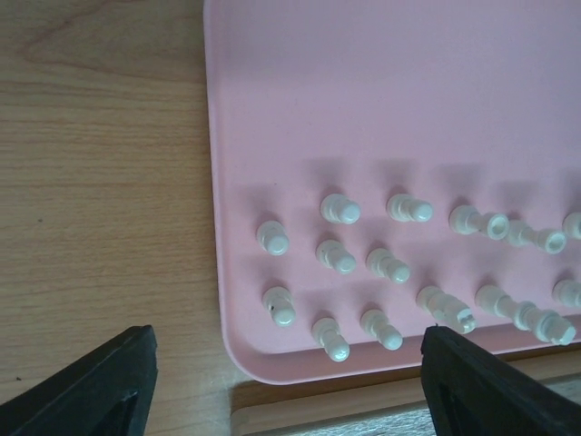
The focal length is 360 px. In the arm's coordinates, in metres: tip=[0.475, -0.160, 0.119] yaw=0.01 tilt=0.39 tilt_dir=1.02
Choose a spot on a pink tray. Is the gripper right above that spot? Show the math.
Pink tray: at (447, 100)
Going straight down, the gripper lands at: (250, 265)
Error right in the image ≈ 0.113 m
Error up in the image ≈ 0.091 m
Image right, in the arm's axes = (cos(yaw), sin(yaw)) = (cos(0.01), sin(0.01)) = (1.000, 0.010)
Image up, in the arm's axes = (-sin(yaw), cos(yaw)) = (-0.010, 1.000)
Move = error right · image right + error up · image up = 0.113 · (1.000, 0.010) + 0.091 · (-0.010, 1.000) = (0.112, 0.092) m
New position = tip + move = (0.475, -0.160) + (0.112, 0.092) = (0.587, -0.068) m
Distance to move = √(0.112² + 0.092²) = 0.145 m
Lined up (within 0.02 m)? 0.145 ≥ 0.02, so no
